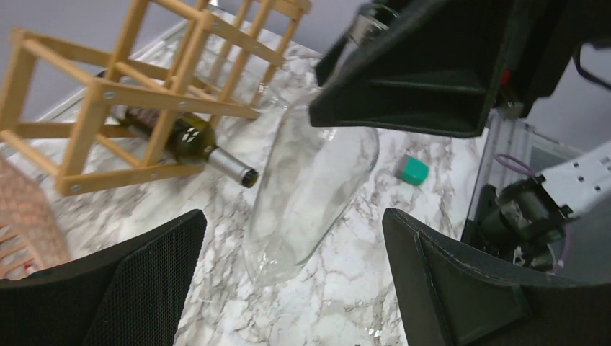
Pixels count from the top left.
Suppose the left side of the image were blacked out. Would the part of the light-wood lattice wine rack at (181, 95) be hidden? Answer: yes
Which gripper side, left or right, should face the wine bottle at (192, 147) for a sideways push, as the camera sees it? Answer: left
